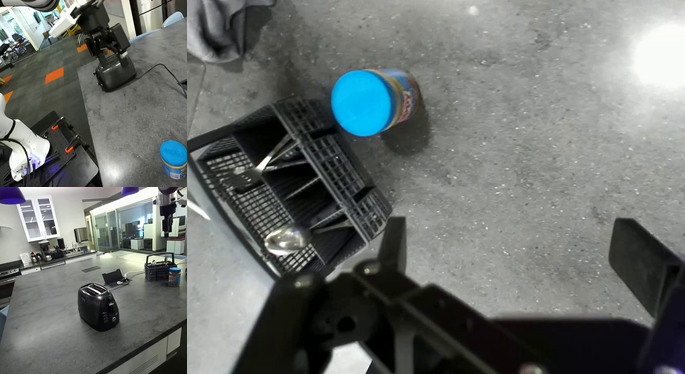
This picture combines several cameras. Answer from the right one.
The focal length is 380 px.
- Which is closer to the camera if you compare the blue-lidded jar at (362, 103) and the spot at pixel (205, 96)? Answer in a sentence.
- Of the two, the blue-lidded jar at (362, 103) and the spot at pixel (205, 96), the one nearest the camera is the blue-lidded jar at (362, 103).
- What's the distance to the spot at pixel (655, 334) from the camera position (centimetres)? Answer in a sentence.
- The camera is separated from the spot at pixel (655, 334) by 8.0 centimeters.
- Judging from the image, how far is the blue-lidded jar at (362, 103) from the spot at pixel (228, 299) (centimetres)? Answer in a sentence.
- Measured point to point, the blue-lidded jar at (362, 103) and the spot at pixel (228, 299) are 53.3 centimeters apart.
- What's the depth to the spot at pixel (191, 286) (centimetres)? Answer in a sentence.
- The distance from the camera to the spot at pixel (191, 286) is 73.4 centimeters.
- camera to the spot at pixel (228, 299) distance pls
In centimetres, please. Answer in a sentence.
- Relative to the camera, the spot at pixel (228, 299) sits at a depth of 72.4 centimeters.
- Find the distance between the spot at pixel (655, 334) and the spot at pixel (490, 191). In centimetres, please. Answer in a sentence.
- Between the spot at pixel (655, 334) and the spot at pixel (490, 191), the distance is 48.3 centimeters.
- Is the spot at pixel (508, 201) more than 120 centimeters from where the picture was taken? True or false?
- false
